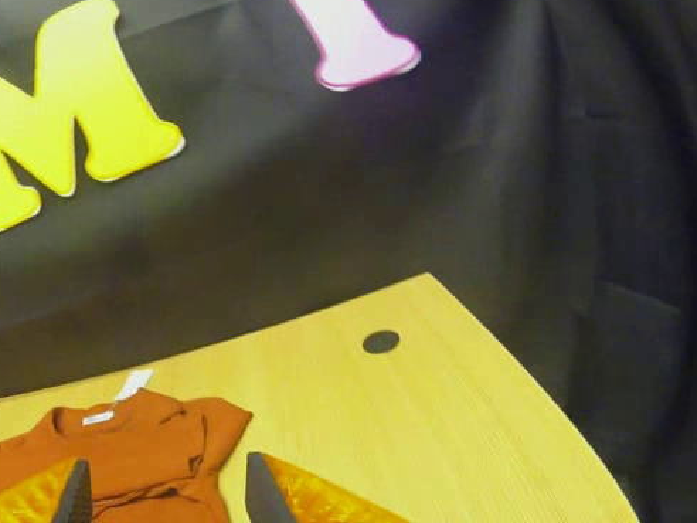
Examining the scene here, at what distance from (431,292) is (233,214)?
1.193 ft

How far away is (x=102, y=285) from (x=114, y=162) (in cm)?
23.4

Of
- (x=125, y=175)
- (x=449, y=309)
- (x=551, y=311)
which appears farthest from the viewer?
(x=551, y=311)

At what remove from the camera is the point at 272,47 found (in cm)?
63.2

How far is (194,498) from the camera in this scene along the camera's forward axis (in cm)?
42.2

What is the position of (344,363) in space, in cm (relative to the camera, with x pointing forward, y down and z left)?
(65.3, 16.4, -0.1)

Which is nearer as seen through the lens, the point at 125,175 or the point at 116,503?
the point at 116,503

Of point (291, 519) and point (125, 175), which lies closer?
point (291, 519)

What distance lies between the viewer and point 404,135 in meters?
0.73

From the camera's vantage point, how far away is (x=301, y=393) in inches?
23.89

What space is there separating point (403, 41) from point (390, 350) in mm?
548

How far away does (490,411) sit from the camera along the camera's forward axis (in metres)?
0.50

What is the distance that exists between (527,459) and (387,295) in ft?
1.45

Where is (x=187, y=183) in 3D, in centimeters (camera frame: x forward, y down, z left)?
(64.7, -13.5, 23.6)

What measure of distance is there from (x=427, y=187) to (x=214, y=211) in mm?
362

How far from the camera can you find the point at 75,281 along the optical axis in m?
0.65

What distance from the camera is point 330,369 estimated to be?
2.121 ft

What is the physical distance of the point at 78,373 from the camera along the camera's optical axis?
0.71 meters

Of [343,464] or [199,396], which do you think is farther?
[199,396]

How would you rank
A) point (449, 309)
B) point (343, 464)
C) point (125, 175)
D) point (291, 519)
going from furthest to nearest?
point (449, 309) > point (125, 175) > point (343, 464) > point (291, 519)

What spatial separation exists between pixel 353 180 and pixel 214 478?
52.9 cm

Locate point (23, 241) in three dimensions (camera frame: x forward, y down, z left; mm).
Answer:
(593, -41, 511)

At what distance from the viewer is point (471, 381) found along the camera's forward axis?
561 mm
